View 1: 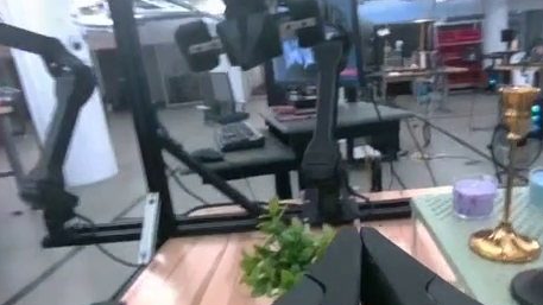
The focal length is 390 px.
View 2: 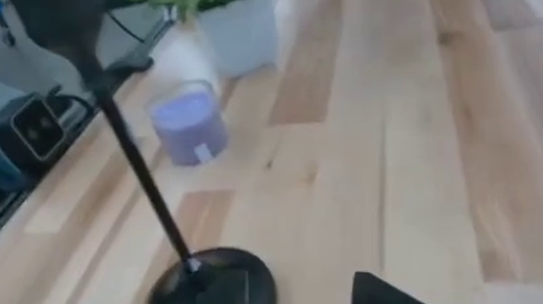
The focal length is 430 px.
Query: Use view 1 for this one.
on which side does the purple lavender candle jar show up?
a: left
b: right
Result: b
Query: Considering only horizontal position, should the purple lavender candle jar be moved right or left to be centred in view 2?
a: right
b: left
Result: a
